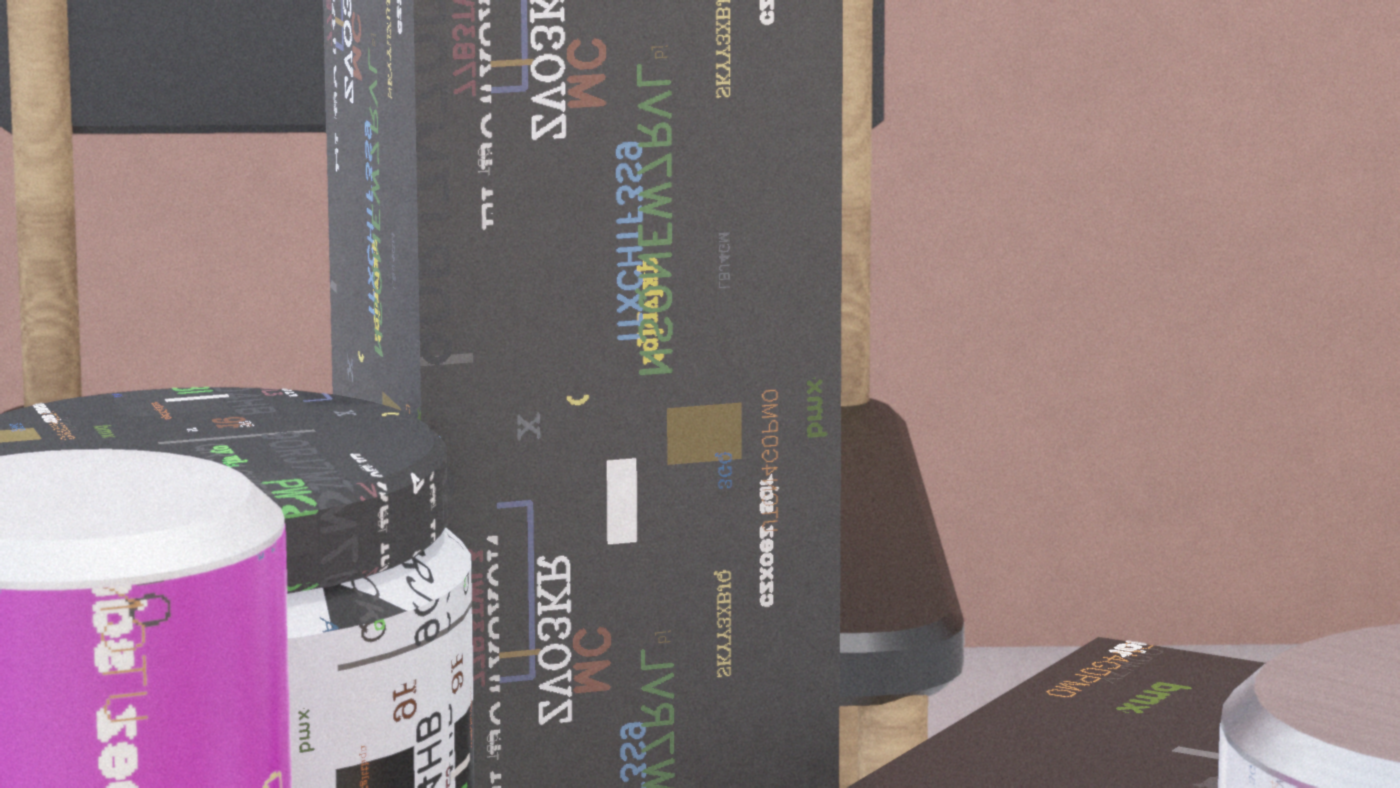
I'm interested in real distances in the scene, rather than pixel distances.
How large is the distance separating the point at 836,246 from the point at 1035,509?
2509mm

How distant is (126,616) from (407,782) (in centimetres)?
14.3

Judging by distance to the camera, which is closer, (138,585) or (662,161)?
(138,585)

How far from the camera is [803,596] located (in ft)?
2.358

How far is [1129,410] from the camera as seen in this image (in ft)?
10.452

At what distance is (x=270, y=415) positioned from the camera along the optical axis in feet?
2.234

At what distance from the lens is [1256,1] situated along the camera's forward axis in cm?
311.6

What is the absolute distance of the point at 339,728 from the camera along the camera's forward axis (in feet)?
2.089

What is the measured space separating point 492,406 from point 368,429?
29 mm

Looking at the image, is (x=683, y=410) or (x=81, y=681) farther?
(x=683, y=410)

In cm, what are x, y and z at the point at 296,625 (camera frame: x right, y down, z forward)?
(-6.0, 3.5, 63.1)

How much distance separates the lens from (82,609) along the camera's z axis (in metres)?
0.510

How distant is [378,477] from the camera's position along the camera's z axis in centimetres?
64.2

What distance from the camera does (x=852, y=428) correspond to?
6.526ft

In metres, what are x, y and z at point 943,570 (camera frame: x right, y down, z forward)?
(0.101, 0.073, 1.760)

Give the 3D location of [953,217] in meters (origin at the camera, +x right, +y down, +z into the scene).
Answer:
(0.189, -0.131, 3.148)

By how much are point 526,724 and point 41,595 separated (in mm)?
208

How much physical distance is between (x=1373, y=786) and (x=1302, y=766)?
0.035 ft

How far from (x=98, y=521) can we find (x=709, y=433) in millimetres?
202

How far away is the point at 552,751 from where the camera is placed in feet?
2.333

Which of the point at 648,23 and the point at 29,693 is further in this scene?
the point at 648,23
